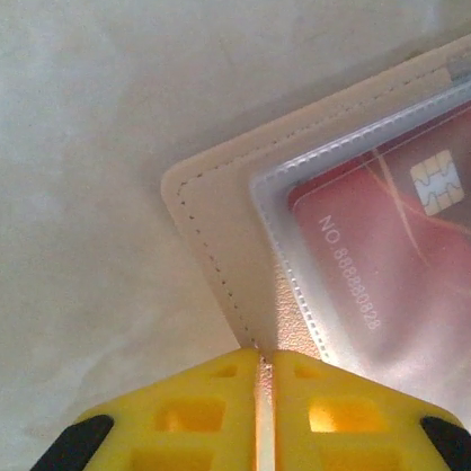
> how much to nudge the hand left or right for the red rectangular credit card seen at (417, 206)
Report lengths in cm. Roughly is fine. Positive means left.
-3
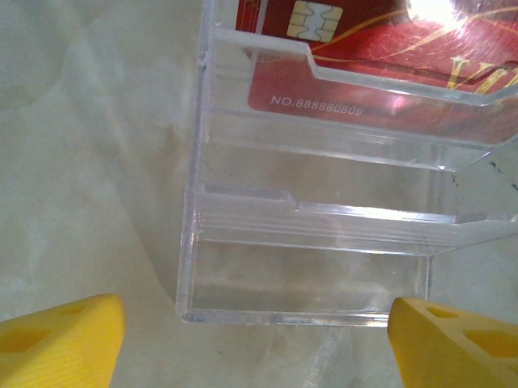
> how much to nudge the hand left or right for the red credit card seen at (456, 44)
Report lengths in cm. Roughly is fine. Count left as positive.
-5
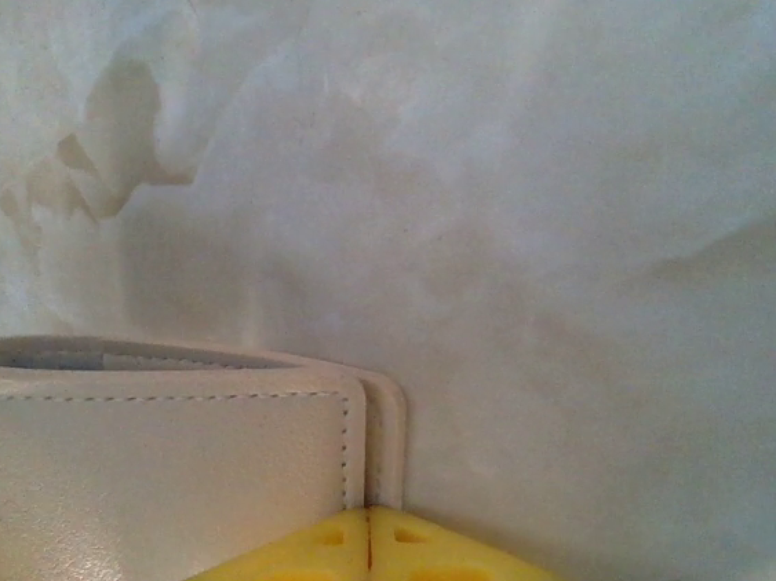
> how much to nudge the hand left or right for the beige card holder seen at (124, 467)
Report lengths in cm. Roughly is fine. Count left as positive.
4
